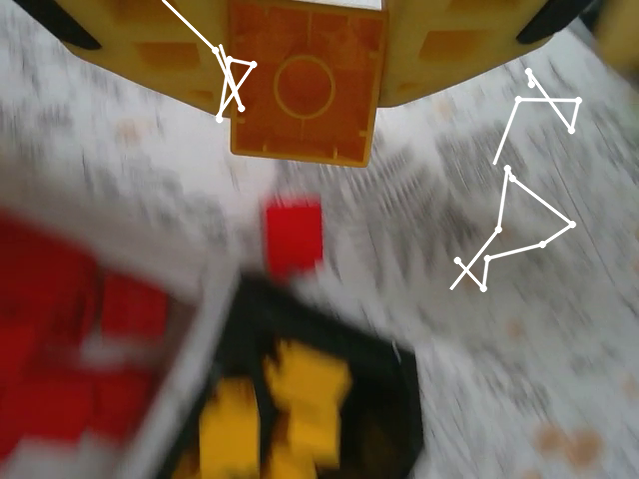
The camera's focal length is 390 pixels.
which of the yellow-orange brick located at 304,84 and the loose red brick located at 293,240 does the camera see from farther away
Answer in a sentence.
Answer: Between the yellow-orange brick located at 304,84 and the loose red brick located at 293,240, the greater distance from the camera belongs to the loose red brick.
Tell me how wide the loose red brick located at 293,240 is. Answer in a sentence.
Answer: The physical width of the loose red brick located at 293,240 comes out to 3.3 centimetres.
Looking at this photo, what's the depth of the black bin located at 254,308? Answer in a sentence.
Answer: Judging by eye, the black bin located at 254,308 is 19.5 centimetres from the camera.
